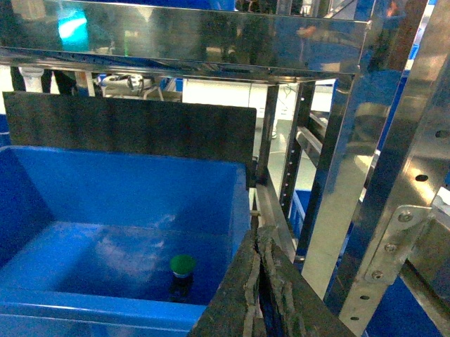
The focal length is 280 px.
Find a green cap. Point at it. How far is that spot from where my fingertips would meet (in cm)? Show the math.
Where the fingertips would meet: pixel (254, 236), depth ≈ 10.1 cm
Green cap: pixel (183, 263), depth ≈ 41.6 cm
Forward = object depth - fingertip depth = 41.6 - 10.1 = 31.5 cm
Right of the fingertips ≈ -7.6 cm
Down from the fingertips ≈ 11.2 cm
Straight-line distance = √(forward² + right² + down²) = √(31.5² + (-7.6)² + 11.2²) = 34.3 cm
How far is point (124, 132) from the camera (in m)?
0.543
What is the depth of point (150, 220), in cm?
59.7
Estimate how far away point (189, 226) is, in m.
0.596
